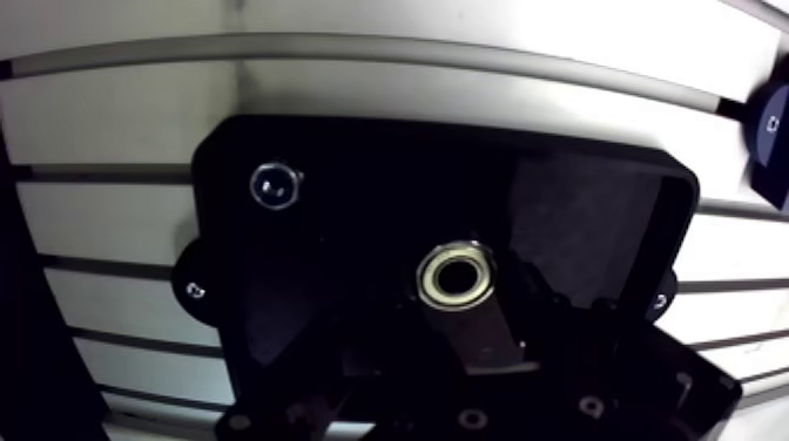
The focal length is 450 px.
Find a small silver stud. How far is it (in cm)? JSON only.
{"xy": [274, 185], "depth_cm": 15.4}
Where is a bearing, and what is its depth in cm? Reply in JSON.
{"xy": [456, 275], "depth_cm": 17.7}
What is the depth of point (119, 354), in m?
0.220
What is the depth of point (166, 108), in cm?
15.2
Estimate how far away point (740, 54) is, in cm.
13.9
